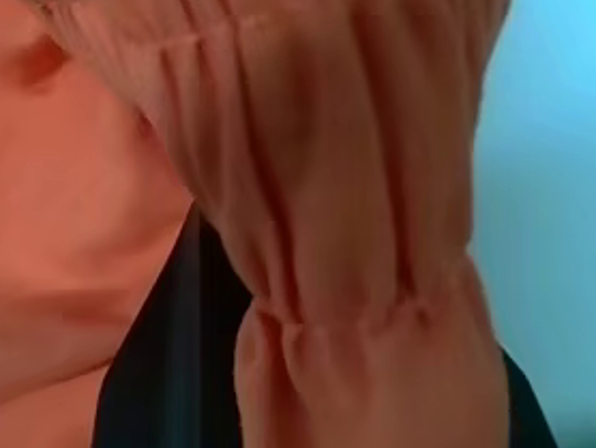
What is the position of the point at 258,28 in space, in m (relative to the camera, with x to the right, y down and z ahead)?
(-0.003, -0.013, 0.055)

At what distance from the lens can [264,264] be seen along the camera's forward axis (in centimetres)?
6.2

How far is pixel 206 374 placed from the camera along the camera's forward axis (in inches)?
2.51

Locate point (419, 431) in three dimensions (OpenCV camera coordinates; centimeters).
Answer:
(0.8, 1.4, 6.1)

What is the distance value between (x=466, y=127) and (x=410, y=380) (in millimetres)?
18

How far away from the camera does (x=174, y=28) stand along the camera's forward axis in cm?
5.5

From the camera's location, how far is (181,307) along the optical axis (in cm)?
6.9

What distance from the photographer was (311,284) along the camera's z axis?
2.44 inches

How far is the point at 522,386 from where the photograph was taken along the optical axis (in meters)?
0.067

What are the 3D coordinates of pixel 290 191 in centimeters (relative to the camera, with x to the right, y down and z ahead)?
(-0.1, -0.2, 5.9)

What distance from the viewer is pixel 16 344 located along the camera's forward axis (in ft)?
0.308

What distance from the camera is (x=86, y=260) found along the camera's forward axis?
0.095 meters

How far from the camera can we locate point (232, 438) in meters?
0.062
